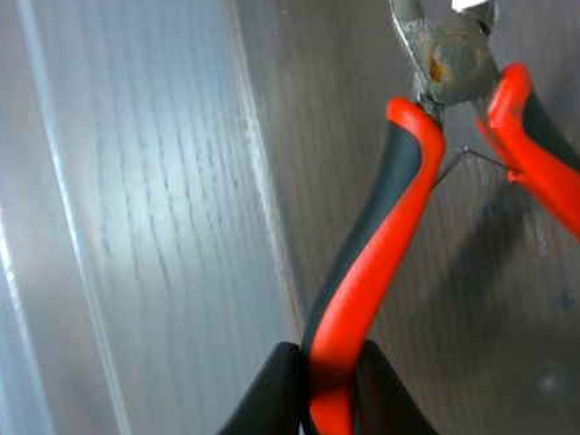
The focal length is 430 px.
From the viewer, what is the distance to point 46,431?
187 millimetres

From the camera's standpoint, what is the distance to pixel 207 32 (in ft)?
0.499

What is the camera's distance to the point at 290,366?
80 mm

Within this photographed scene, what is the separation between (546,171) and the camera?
0.258 ft

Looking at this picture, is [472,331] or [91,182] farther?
[91,182]

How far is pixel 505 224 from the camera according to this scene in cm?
13.4

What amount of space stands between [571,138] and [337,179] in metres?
0.075

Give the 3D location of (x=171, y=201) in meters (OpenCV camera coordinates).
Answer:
(-0.044, -0.006, 0.162)

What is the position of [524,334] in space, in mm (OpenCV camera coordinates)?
(78, 39, 136)

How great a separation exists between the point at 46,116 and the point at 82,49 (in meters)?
0.030

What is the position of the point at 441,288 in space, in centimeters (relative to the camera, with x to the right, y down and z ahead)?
(5.1, 2.4, 14.1)

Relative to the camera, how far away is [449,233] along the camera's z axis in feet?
0.454

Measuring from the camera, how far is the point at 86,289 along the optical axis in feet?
0.574

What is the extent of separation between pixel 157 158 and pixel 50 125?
0.154 ft

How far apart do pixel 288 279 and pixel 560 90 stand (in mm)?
108

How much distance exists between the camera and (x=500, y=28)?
12.9 centimetres

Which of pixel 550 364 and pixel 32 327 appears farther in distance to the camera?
pixel 32 327

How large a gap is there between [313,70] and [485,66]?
7.6 cm

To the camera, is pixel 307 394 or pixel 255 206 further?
pixel 255 206

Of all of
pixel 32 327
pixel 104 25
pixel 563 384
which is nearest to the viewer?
pixel 563 384

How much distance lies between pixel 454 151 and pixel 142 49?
116 mm

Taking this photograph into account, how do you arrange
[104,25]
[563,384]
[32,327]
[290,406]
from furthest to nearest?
1. [32,327]
2. [104,25]
3. [563,384]
4. [290,406]

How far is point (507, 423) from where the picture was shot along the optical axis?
140 mm
